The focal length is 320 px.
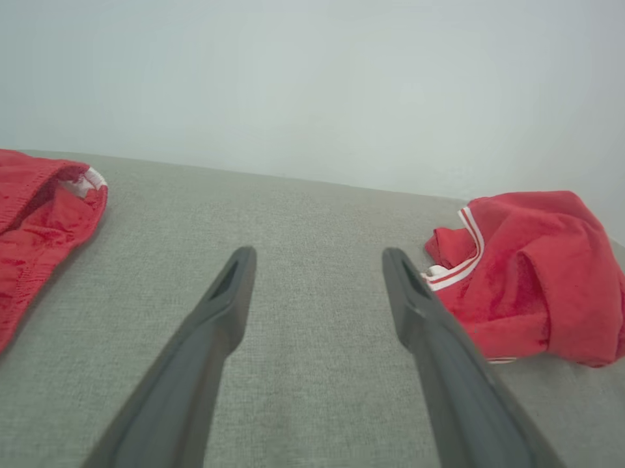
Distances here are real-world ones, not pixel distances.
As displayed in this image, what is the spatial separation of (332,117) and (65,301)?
527 millimetres

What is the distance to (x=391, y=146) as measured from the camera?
0.66 m

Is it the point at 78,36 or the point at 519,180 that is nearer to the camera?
the point at 78,36

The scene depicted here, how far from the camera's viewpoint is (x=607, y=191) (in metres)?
0.84

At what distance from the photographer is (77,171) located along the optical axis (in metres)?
0.27

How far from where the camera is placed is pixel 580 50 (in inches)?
24.76

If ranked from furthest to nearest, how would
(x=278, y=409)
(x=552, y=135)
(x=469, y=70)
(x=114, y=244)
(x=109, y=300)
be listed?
(x=552, y=135) > (x=469, y=70) > (x=114, y=244) > (x=109, y=300) > (x=278, y=409)

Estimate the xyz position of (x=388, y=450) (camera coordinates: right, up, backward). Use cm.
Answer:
(4.4, -12.5, -17.4)

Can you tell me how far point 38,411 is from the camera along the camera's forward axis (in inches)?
5.98

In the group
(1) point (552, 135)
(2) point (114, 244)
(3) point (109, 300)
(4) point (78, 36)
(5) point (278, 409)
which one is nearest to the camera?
(5) point (278, 409)

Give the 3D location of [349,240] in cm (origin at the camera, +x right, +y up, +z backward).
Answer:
(3.9, -0.7, -32.9)

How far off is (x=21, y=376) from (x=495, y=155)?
33.12 inches

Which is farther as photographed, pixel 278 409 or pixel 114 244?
pixel 114 244

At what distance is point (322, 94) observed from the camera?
0.58m

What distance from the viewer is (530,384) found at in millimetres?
231

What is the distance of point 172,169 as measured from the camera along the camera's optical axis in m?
0.40

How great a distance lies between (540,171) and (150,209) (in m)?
0.86

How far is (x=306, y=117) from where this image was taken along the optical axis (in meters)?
0.60

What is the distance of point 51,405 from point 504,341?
27.6 centimetres

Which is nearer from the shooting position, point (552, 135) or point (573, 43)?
point (573, 43)

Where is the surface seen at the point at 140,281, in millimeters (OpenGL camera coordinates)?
(-127, -35, -230)

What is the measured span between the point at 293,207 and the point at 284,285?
0.450 feet

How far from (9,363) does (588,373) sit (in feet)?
1.36
